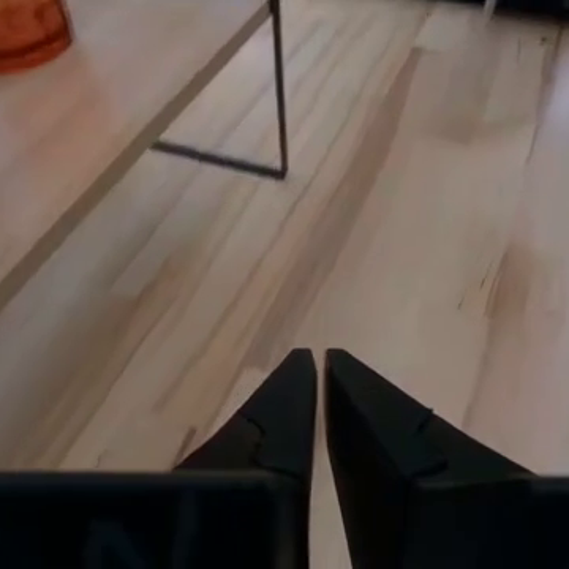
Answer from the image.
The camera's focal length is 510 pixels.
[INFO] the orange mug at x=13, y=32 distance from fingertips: 0.264 metres
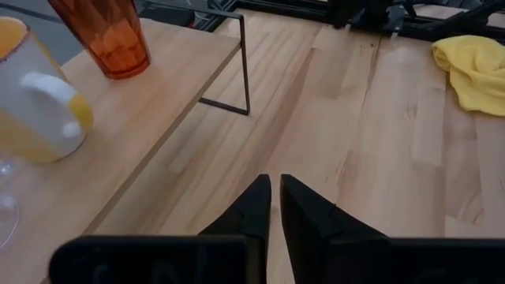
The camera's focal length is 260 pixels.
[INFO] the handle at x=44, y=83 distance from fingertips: 0.178 metres
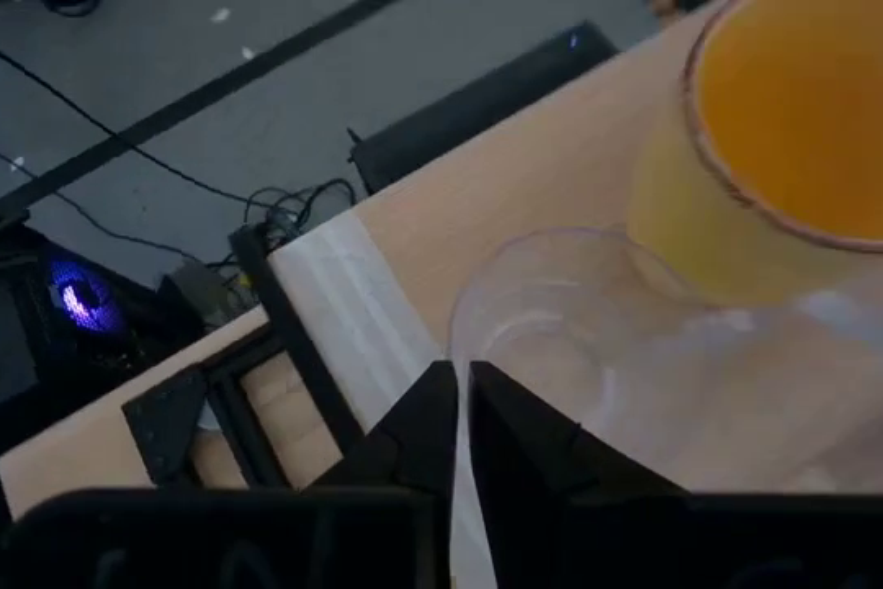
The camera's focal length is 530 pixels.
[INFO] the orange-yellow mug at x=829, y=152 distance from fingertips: 0.136 metres
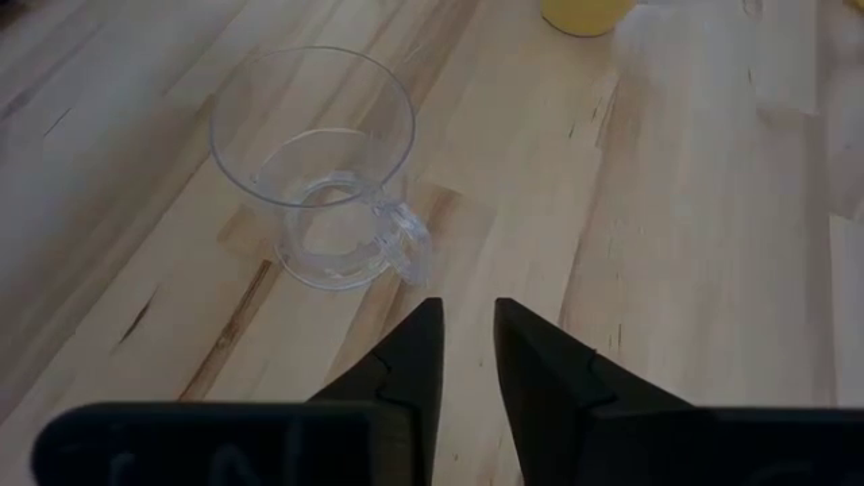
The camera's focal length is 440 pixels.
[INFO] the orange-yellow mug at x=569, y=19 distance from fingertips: 0.274 metres
